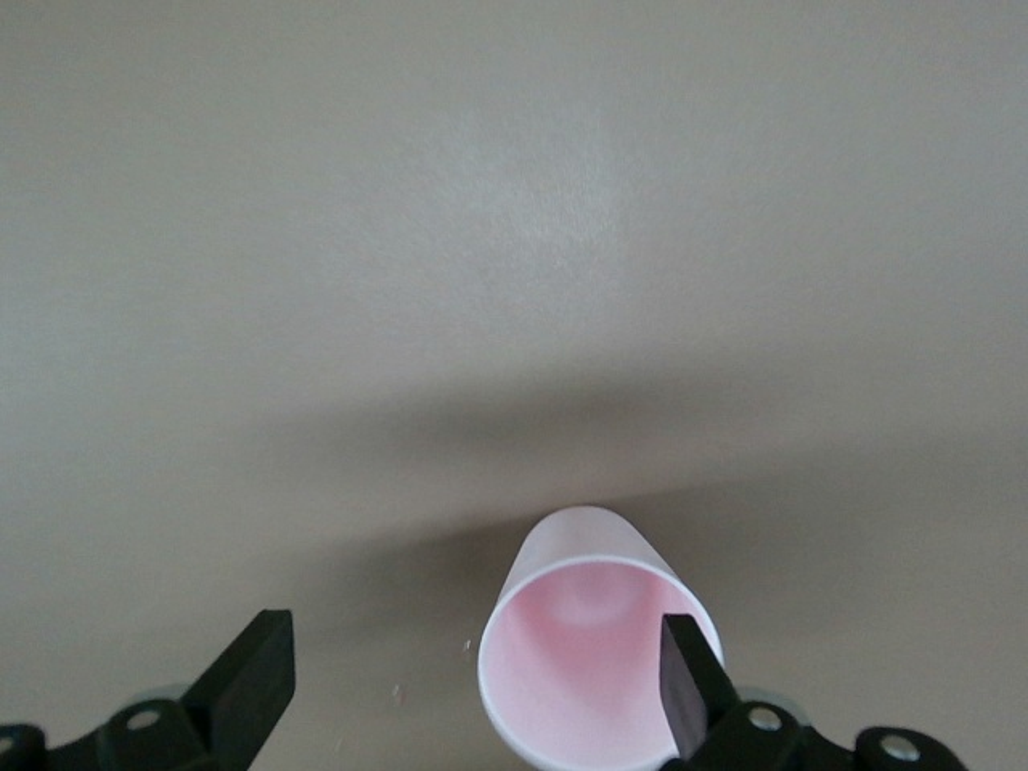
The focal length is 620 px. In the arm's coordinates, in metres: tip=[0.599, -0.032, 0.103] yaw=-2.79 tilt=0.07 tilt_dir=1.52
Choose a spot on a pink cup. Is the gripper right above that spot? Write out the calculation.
Pink cup: at (580, 697)
Spot straight below the gripper: (502, 496)
Gap right in the image ≈ 0.030 m
Gap up in the image ≈ -0.063 m
Image right, in the arm's axes = (cos(yaw), sin(yaw)) = (cos(-2.79), sin(-2.79)) = (-0.939, -0.344)
Image up, in the arm's axes = (-sin(yaw), cos(yaw)) = (0.344, -0.939)
Move = gap right × image right + gap up × image up = 0.030 × (-0.939, -0.344) + (-0.063) × (0.344, -0.939) = (-0.050, 0.049) m
Goal = tip + move = (0.599, -0.032) + (-0.050, 0.049) = (0.549, 0.017) m
Distance to move = √((-0.050)² + 0.049²) = 0.070 m
Lined up (within 0.02 m)? 0.070 ≥ 0.02, so no
